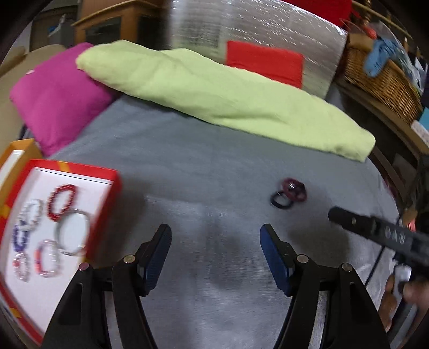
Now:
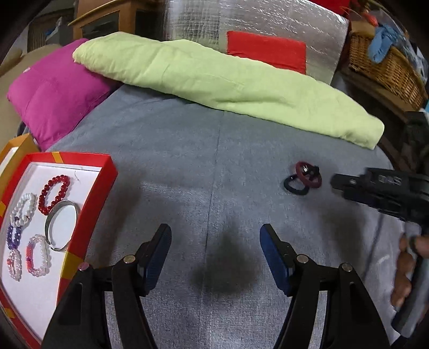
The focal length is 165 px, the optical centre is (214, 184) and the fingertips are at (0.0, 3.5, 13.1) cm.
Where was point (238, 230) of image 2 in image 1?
[231, 240]
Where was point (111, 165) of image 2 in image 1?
[117, 179]
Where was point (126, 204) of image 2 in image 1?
[131, 216]
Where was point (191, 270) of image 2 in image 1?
[189, 274]
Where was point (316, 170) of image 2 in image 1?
[302, 186]
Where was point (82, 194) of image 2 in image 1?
[90, 204]
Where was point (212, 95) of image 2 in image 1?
[210, 111]
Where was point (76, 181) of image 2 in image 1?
[83, 190]
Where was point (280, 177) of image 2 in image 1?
[268, 193]
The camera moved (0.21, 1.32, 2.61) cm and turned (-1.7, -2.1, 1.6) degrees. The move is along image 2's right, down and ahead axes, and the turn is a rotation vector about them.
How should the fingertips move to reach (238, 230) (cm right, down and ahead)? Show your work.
Same point in image 1: (231, 240)
Lens distortion: small
With the camera's turn undone = (231, 240) rotated by (1.7, 2.1, -1.6) degrees = (238, 234)
Disparity in y = 234 − 230 = 4 px, too small to triangulate
Depth ≈ 15.7 cm
Right of the camera ≈ 2.4 cm
Down from the camera ≈ 4.6 cm
From the fingertips = (right, down, depth) − fingertips = (2.4, 4.6, 15.7) − (0.0, 3.5, 13.1) = (2.4, 1.1, 2.6) cm
Between the fingers? no
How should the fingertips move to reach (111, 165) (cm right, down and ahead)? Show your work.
Same point in image 1: (117, 179)
Lens distortion: too large to triangulate
Depth ≈ 16.2 cm
Right of the camera ≈ -11.8 cm
Down from the camera ≈ -2.1 cm
From the fingertips = (right, down, depth) − fingertips = (-11.8, -2.1, 16.2) − (0.0, 3.5, 13.1) = (-11.8, -5.6, 3.1) cm
Between the fingers? no
